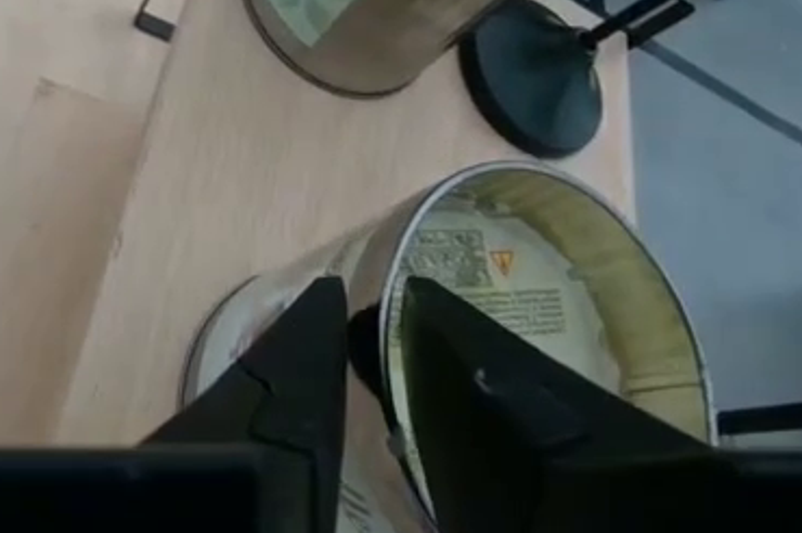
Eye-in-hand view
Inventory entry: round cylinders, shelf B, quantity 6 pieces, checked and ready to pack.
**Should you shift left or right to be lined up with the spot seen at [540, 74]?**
right

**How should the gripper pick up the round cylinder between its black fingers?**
Pinch its thin rim with one finger inside and one outside, gently enough not to bend the wall.

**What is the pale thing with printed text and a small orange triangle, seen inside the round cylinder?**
Label

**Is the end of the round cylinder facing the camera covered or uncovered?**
It is uncovered, so the inside can be seen.

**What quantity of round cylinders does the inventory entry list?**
6 pieces

